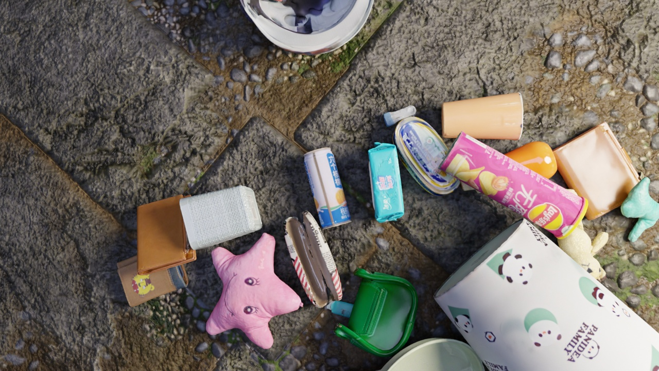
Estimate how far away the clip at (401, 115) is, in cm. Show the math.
Edges: (384, 121), (416, 110)
True span across the view ≈ 5.9 cm
Span in the image = √((416 − 384)² + (121 − 110)²) = 34 px
Focal length ≈ 470 px
Distance = focal length × true span ÷ span in the image = 470 × 5.9 ÷ 34 = 81.6 cm
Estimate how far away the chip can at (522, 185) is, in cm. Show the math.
Edges: (451, 147), (580, 222)
True span across the view ≈ 22.8 cm
Span in the image = √((580 − 451)² + (222 − 147)²) = 149 px
Distance = focal length × true span ÷ span in the image = 470 × 22.8 ÷ 149 = 71.9 cm
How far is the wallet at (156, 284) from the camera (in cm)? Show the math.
Edges: (123, 289), (184, 266)
True span across the view ≈ 11.8 cm
Span in the image = √((184 − 123)² + (289 − 266)²) = 65 px
Distance = focal length × true span ÷ span in the image = 470 × 11.8 ÷ 65 = 85.3 cm
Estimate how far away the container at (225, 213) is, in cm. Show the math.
Edges: (184, 225), (258, 207)
True span across the view ≈ 13.2 cm
Span in the image = √((258 − 184)² + (225 − 207)²) = 76 px
Distance = focal length × true span ÷ span in the image = 470 × 13.2 ÷ 76 = 81.6 cm
